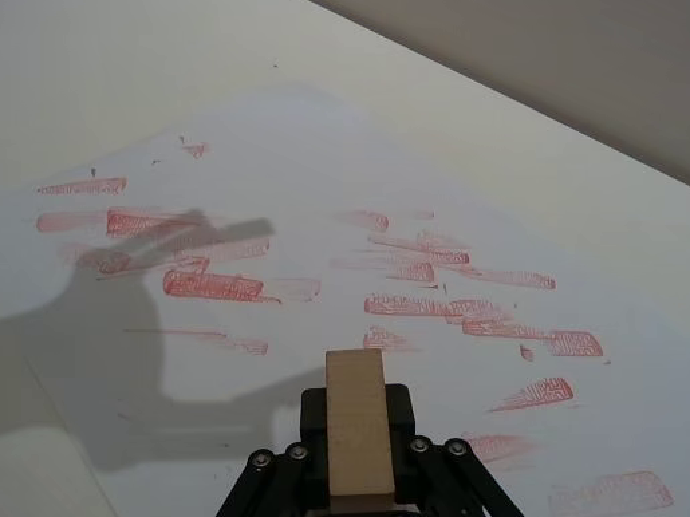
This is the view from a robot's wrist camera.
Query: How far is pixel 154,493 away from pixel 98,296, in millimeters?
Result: Roughly 83 millimeters in a straight line.
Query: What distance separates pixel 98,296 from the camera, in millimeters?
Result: About 208 millimeters.
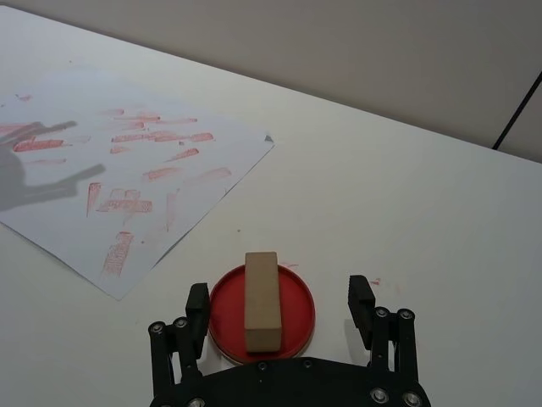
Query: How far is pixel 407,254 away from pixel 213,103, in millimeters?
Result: Roughly 261 millimeters in a straight line.
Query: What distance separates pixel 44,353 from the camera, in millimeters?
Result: About 191 millimeters.
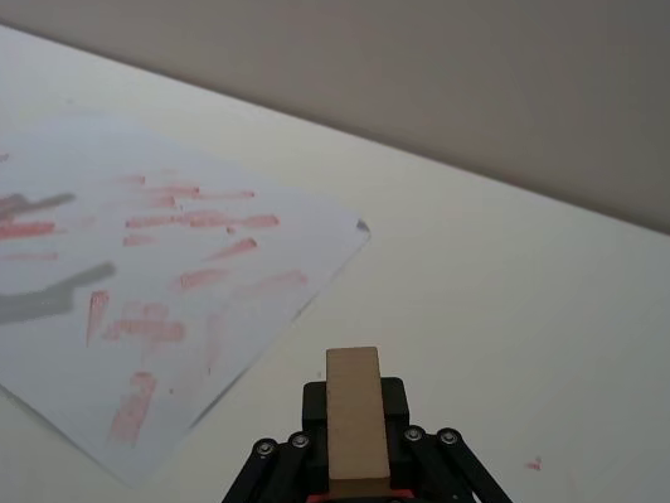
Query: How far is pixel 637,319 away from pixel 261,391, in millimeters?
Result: Roughly 220 millimeters in a straight line.
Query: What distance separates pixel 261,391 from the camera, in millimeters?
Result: About 238 millimeters.
